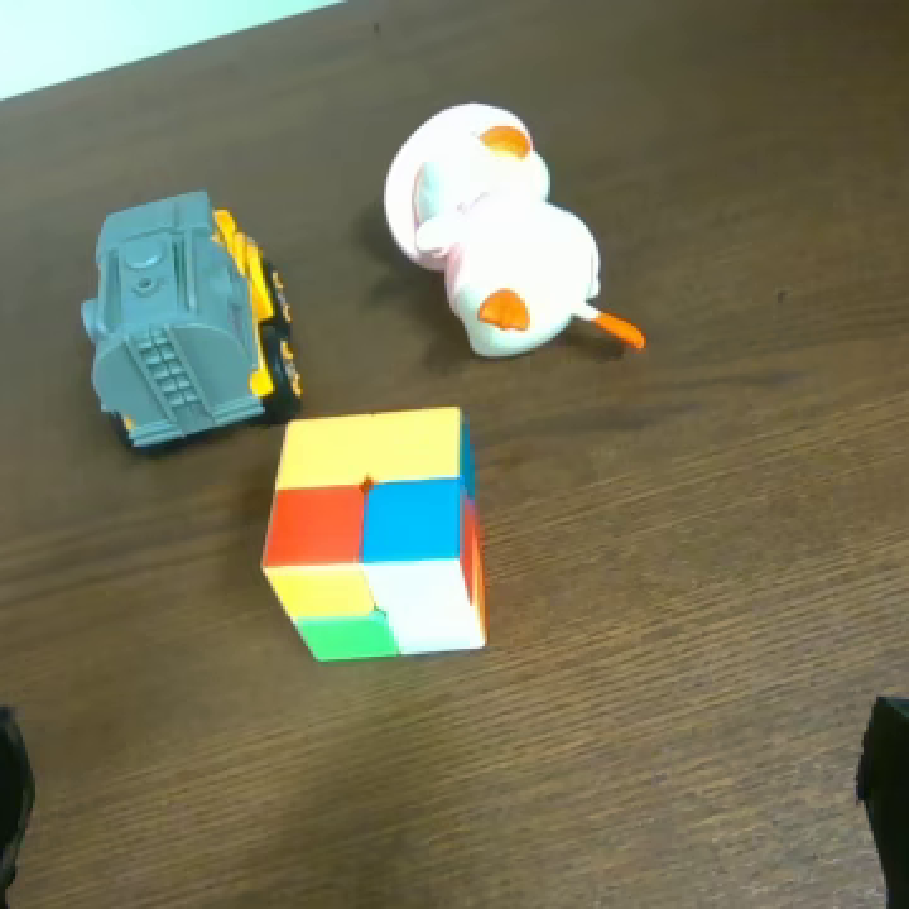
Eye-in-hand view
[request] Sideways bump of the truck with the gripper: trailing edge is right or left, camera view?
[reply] right
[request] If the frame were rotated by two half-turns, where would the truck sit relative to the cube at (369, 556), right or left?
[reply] left
